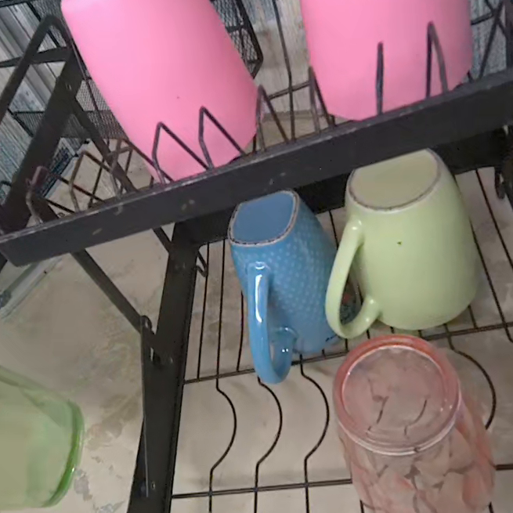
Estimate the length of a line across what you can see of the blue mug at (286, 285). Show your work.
Actual size ≈ 6.3 cm
Edges: (243, 295), (329, 277)
Size in the image = sqrt((329 - 243)^2 + (295 - 277)^2) = 88 px
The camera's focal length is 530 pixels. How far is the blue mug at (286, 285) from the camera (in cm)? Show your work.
Distance from the camera = focal length * actual size / size in the image = 530 * 6.3 / 88 = 37.9 cm
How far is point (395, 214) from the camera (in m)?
0.326
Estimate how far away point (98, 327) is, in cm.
58.2
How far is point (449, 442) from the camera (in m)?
0.261
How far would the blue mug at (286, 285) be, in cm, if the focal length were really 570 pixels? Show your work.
Distance from the camera = focal length * actual size / size in the image = 570 * 6.3 / 88 = 40.8 cm
